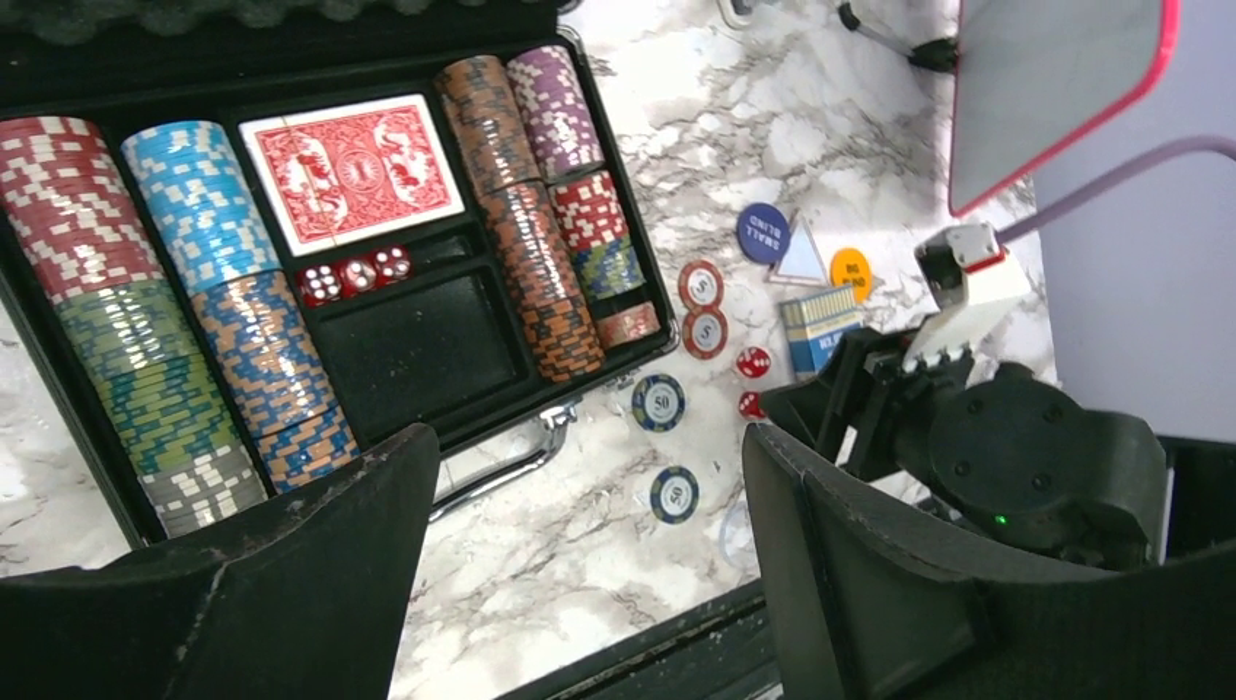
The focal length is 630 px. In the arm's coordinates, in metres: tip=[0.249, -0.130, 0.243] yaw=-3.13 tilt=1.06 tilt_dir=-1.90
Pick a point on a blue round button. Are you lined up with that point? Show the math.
Blue round button: pixel (761, 219)
Spot straight below the gripper: (386, 426)
Error right in the picture ≈ 0.268 m
Error up in the picture ≈ 0.156 m
Picture right, in the arm's axes = (cos(yaw), sin(yaw)) = (cos(-3.13), sin(-3.13)) = (-1.000, -0.012)
Picture up, in the arm's axes = (-sin(yaw), cos(yaw)) = (0.012, -1.000)
Move = error right × picture right + error up × picture up = 0.268 × (-1.000, -0.012) + 0.156 × (0.012, -1.000) = (-0.266, -0.159) m
New position = tip + move = (0.249, -0.130) + (-0.266, -0.159) = (-0.017, -0.289) m
Distance to move = √((-0.266)² + (-0.159)²) = 0.310 m
Lined up (within 0.02 m)? 0.310 ≥ 0.02, so no
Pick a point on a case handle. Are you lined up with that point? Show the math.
Case handle: pixel (556, 419)
Spot straight below the gripper: (386, 426)
Error right in the picture ≈ 0.087 m
Error up in the picture ≈ 0.003 m
Picture right, in the arm's axes = (cos(yaw), sin(yaw)) = (cos(-3.13), sin(-3.13)) = (-1.000, -0.012)
Picture up, in the arm's axes = (-sin(yaw), cos(yaw)) = (0.012, -1.000)
Move = error right × picture right + error up × picture up = 0.087 × (-1.000, -0.012) + 0.003 × (0.012, -1.000) = (-0.087, -0.004) m
New position = tip + move = (0.249, -0.130) + (-0.087, -0.004) = (0.162, -0.134) m
Distance to move = √((-0.087)² + (-0.004)²) = 0.087 m
Lined up (within 0.02 m)? 0.087 ≥ 0.02, so no
